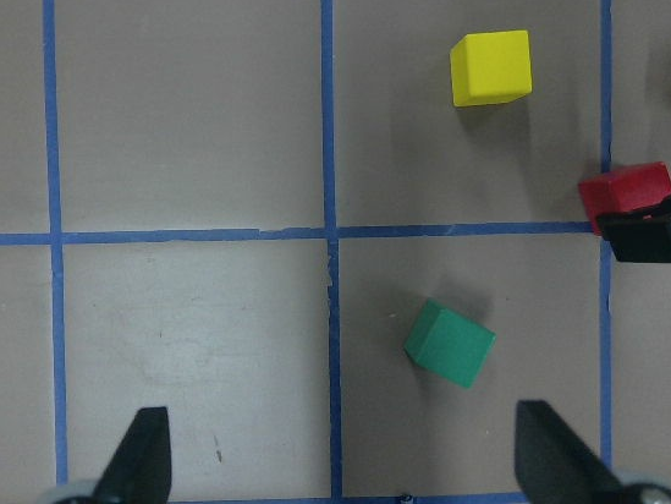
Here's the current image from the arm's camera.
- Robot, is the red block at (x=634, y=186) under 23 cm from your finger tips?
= no
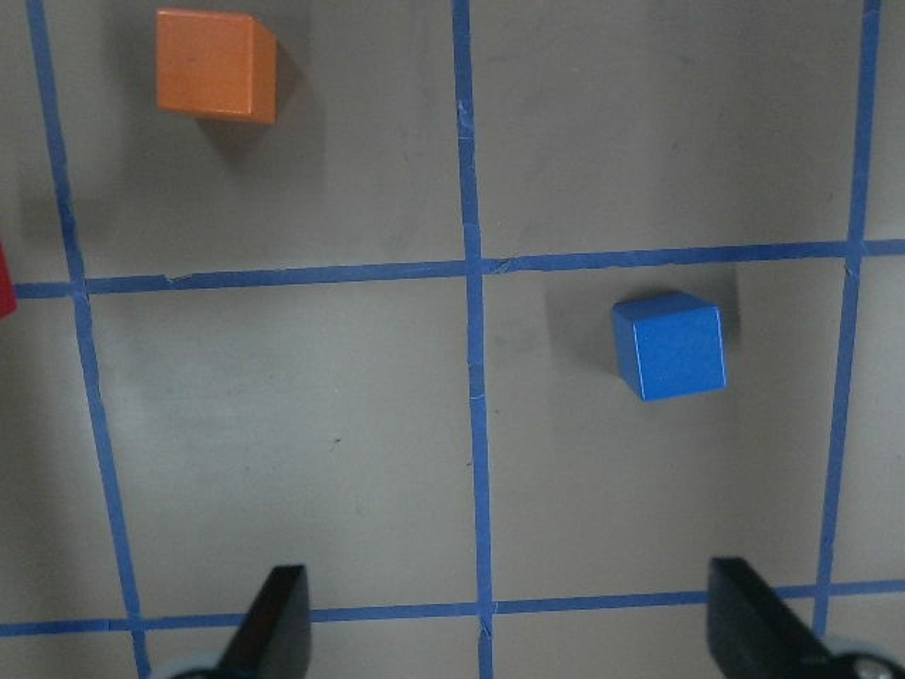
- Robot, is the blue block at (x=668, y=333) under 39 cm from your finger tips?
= yes
